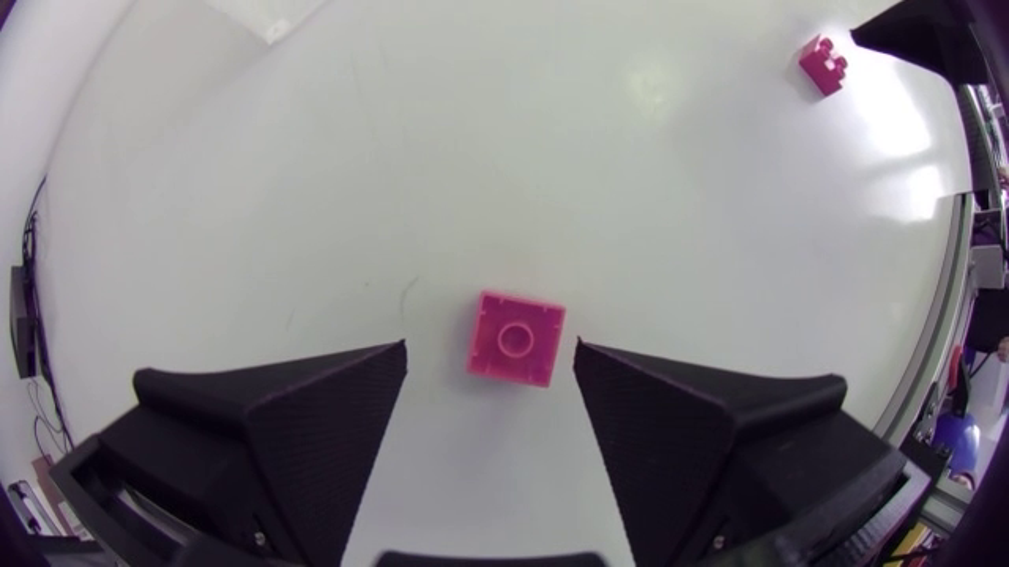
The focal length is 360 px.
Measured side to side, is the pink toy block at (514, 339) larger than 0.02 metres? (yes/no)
Yes.
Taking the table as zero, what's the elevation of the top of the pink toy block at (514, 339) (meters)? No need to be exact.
About 0.02 metres.
